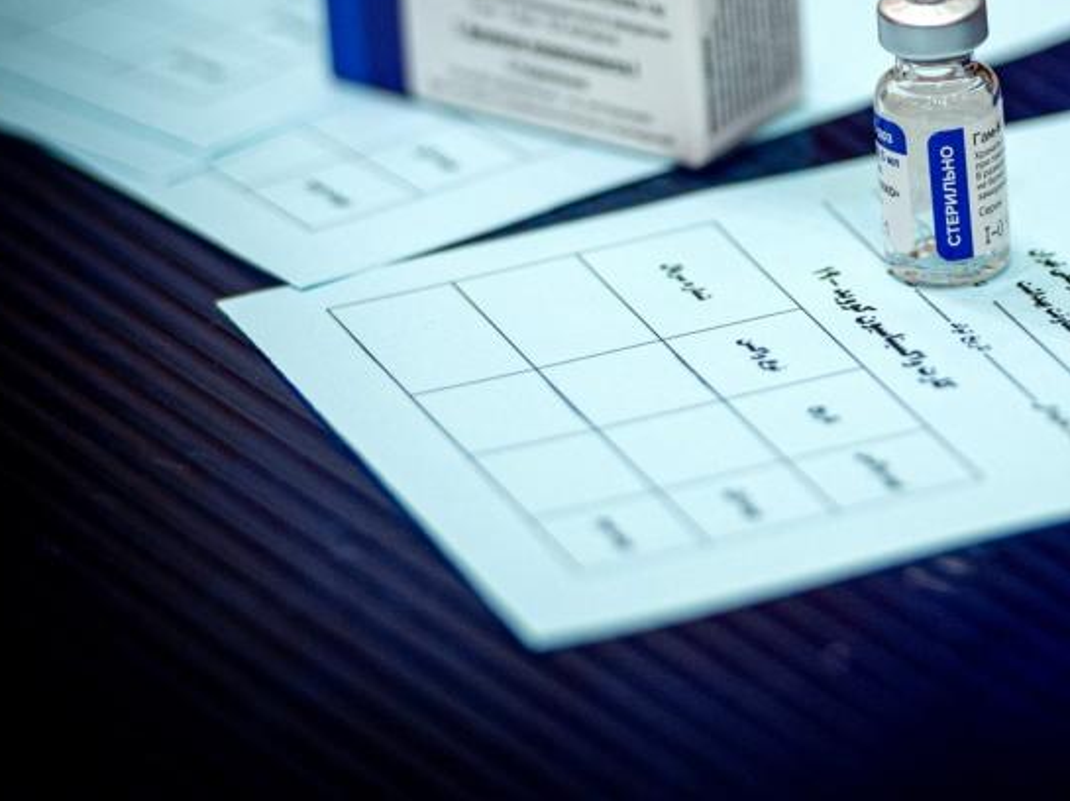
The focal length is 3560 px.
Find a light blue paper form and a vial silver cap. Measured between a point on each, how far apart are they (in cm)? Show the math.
Light blue paper form: at (860, 375), depth ≈ 43.2 cm
Vial silver cap: at (931, 20), depth ≈ 43.6 cm
Offset across the image ≈ 4.4 cm
Depth offset = 43.6 - 43.2 = 0.4 cm
Total distance = √(offset across the image² + depth offset²) = √(4.4² + 0.4²) = 4.4 cm
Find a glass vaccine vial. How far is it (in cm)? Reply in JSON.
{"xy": [941, 136], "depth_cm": 44.0}
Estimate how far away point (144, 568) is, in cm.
40.7
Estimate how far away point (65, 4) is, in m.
0.541
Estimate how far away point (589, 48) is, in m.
0.485
